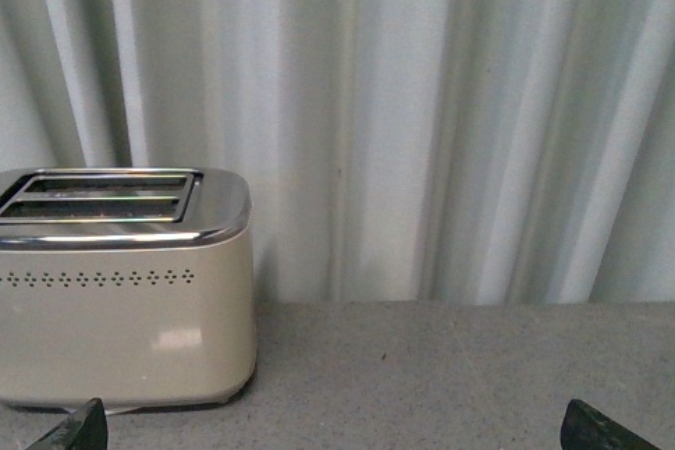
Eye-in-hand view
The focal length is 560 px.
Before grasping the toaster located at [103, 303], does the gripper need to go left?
yes
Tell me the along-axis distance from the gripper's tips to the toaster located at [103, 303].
about 29.4 centimetres
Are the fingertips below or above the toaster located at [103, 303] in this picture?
below
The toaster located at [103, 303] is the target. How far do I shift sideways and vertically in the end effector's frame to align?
left by 14.5 centimetres, down by 15.7 centimetres
